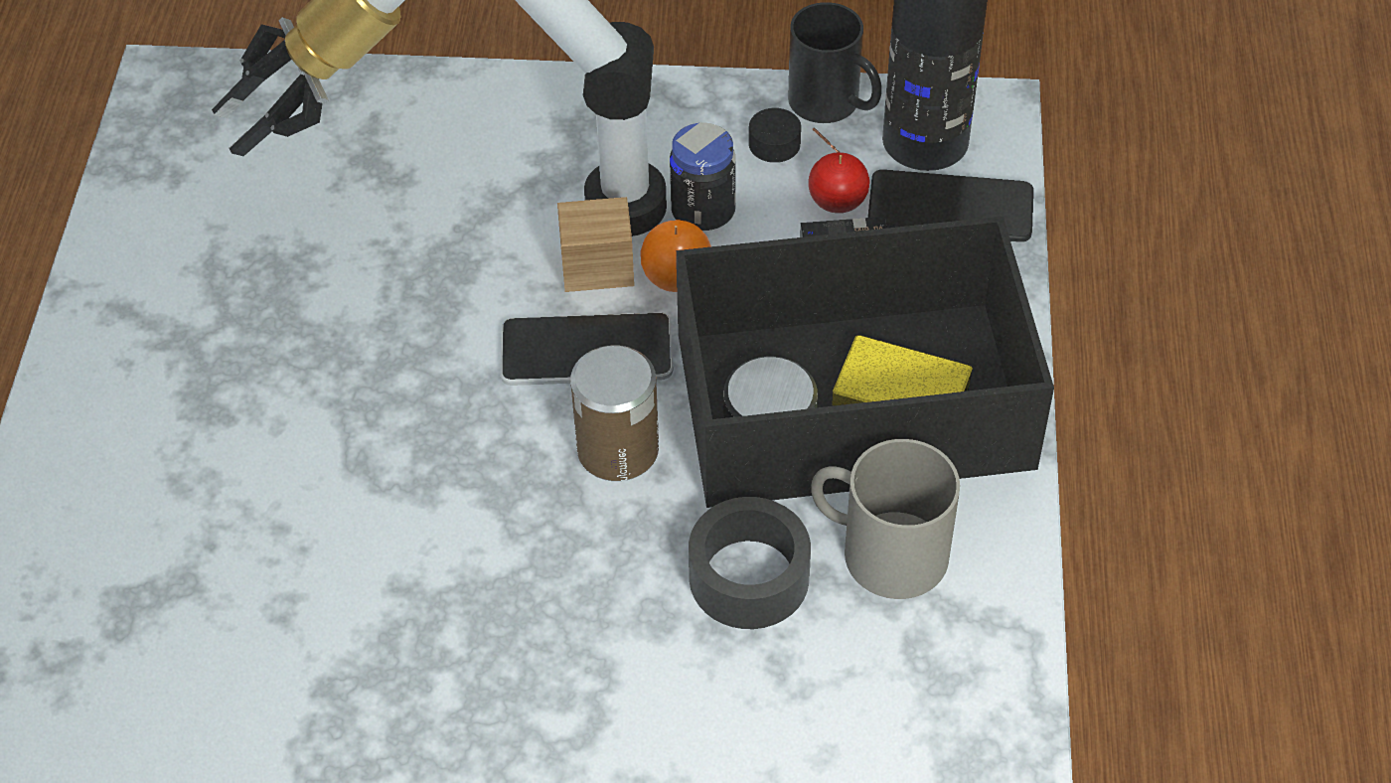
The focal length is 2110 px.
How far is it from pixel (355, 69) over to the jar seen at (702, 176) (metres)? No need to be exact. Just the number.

0.4

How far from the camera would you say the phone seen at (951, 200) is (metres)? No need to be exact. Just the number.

2.1

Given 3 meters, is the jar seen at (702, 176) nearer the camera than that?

yes

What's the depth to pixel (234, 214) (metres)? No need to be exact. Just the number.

2.1

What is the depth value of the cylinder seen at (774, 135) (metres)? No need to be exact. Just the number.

2.1

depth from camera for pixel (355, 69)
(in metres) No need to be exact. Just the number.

2.2

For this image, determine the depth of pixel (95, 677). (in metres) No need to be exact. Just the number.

1.8

